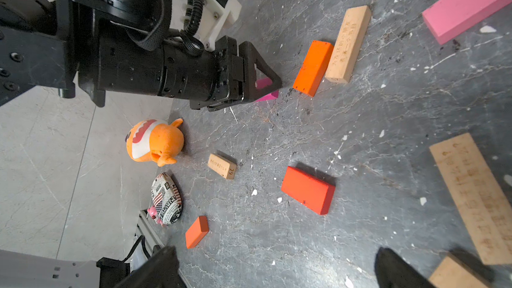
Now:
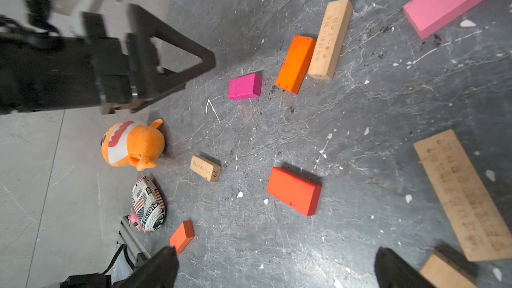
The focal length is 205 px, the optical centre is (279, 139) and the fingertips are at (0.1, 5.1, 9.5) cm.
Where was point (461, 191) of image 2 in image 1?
[477, 194]
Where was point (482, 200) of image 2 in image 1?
[499, 204]
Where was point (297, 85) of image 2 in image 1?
[314, 88]
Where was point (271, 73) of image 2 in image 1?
[289, 76]
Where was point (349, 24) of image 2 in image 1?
[367, 30]
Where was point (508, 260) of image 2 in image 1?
out of view
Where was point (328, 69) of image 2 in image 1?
[345, 72]
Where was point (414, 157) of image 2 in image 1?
[430, 160]
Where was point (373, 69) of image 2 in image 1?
[390, 73]
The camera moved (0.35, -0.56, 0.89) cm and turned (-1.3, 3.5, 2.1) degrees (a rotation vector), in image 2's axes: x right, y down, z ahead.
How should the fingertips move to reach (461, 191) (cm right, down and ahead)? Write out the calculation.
Same point in image 1: (477, 194)
Lens distortion: small
Corrected for the turn = (477, 194) rotated by (1.3, -3.5, -2.1) degrees = (455, 180)
Shift in y = 180 - 191 = -11 px
Pixels from centre = 180 - 139 = 41 px
Depth = (focal length × move down - pixels from centre × move ahead) / shift = (205 × (-0.56) - 41 × 0.89) / (-11) = (-114.8 - 36.49) / (-11) = -151.29 / (-11) = 13.8 cm
Right of the camera ≈ 12.3 cm
Down from the camera ≈ 3.2 cm
Offset = (right, down, depth) - fingertips = (12.3, 3.2, 13.8) - (0.1, 5.1, 9.5) = (12.2, -1.9, 4.3) cm
Between the fingers? no
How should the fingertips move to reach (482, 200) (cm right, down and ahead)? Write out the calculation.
Same point in image 1: (499, 204)
Lens distortion: small
Corrected for the turn = (499, 204) rotated by (1.3, -3.5, -2.1) degrees = (474, 188)
Shift in y = 188 - 200 = -12 px
Pixels from centre = 188 - 139 = 49 px
Depth = (focal length × move down - pixels from centre × move ahead) / shift = (205 × (-0.56) - 49 × 0.89) / (-12) = (-114.8 - 43.61) / (-12) = -158.41 / (-12) = 13.2 cm
Right of the camera ≈ 13.2 cm
Down from the camera ≈ 3.7 cm
Offset = (right, down, depth) - fingertips = (13.2, 3.7, 13.2) - (0.1, 5.1, 9.5) = (13.1, -1.4, 3.7) cm
Between the fingers? no
